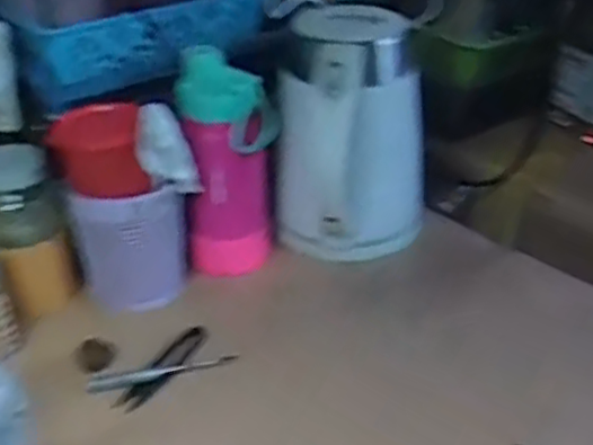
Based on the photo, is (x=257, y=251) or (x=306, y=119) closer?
(x=306, y=119)

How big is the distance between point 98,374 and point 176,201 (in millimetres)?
163

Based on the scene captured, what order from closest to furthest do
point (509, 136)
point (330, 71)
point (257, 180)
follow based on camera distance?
point (330, 71) < point (257, 180) < point (509, 136)

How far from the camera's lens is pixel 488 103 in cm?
103.8

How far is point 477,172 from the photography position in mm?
1043

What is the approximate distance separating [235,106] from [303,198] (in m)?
0.120

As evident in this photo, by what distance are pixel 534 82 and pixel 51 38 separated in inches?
24.56

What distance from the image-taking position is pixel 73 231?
69.2 centimetres

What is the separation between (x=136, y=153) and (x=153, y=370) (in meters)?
0.172

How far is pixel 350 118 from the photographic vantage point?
66.4 cm

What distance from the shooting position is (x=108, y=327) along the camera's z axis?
728mm

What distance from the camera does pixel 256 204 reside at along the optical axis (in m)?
0.724

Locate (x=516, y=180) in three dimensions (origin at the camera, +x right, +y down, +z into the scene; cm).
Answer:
(25.5, -4.8, 91.4)

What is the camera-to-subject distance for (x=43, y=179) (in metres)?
0.665

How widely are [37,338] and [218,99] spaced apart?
0.861 ft

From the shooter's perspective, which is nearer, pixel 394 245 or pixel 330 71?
pixel 330 71

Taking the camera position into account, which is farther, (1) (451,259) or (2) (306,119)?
(1) (451,259)

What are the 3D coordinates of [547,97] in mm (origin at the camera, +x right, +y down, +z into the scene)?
(329, -164, 1037)

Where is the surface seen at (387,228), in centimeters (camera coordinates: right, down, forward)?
(8.6, 0.5, 74.5)

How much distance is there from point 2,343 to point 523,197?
580 mm

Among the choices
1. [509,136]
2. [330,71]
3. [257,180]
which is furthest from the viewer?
[509,136]

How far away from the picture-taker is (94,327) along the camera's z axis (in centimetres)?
72.2

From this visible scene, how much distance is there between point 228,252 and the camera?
737 mm
